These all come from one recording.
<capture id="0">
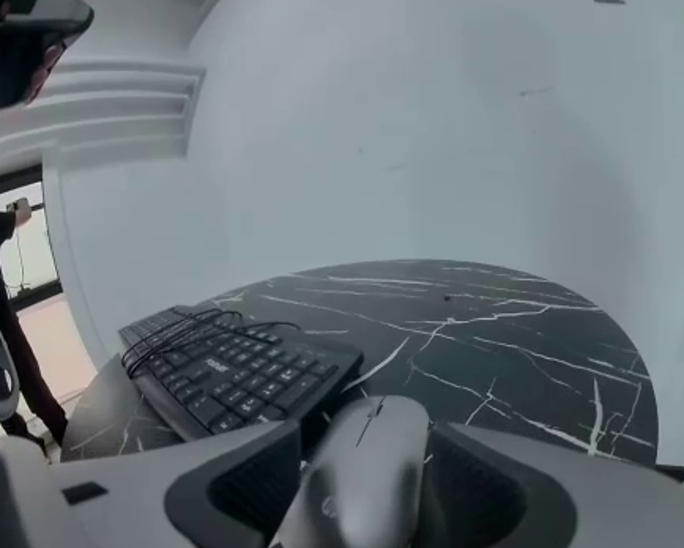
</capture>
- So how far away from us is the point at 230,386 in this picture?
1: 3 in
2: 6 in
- 2
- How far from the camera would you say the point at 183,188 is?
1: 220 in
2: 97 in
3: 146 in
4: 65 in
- 4
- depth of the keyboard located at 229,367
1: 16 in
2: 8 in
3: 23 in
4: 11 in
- 2
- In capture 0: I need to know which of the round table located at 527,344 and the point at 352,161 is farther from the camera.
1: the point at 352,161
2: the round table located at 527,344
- 1
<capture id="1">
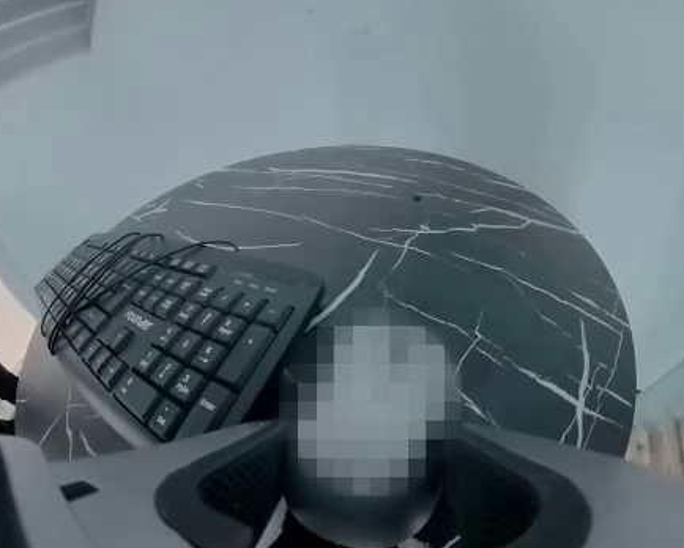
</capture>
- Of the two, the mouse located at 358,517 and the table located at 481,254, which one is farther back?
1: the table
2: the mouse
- 1
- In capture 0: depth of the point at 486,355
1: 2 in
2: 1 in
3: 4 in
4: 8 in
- 4
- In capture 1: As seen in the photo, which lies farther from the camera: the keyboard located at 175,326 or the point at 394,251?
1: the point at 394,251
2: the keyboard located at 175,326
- 1
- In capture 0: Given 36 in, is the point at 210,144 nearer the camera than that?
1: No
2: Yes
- 1
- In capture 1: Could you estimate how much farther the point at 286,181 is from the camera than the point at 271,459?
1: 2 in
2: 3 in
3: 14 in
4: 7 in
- 3
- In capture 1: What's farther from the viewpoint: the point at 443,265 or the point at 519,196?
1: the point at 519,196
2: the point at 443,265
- 1
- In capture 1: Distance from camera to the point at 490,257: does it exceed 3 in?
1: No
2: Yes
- 2
